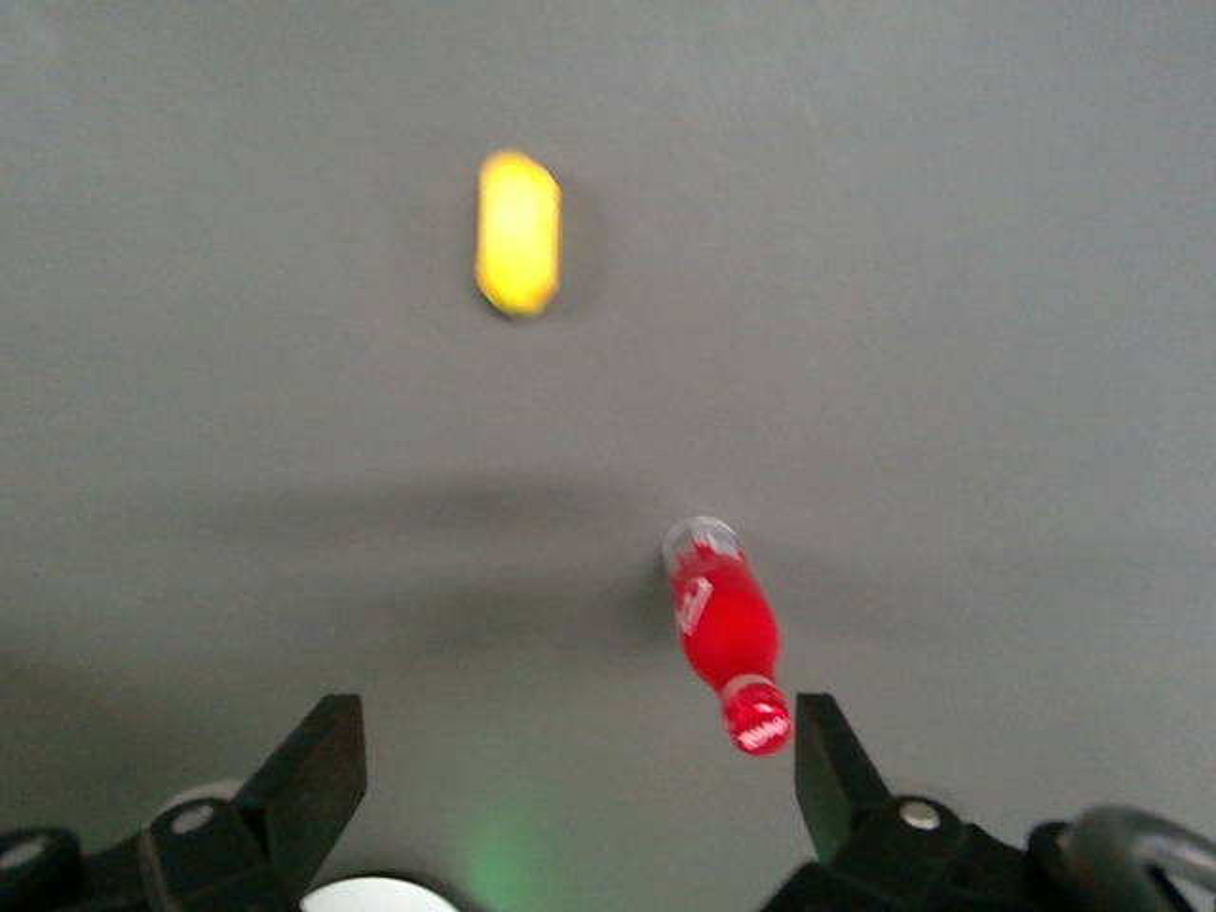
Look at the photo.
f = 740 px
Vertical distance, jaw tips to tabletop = 31.2 cm
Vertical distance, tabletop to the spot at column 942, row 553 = 0.0 cm
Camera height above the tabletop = 44.7 cm
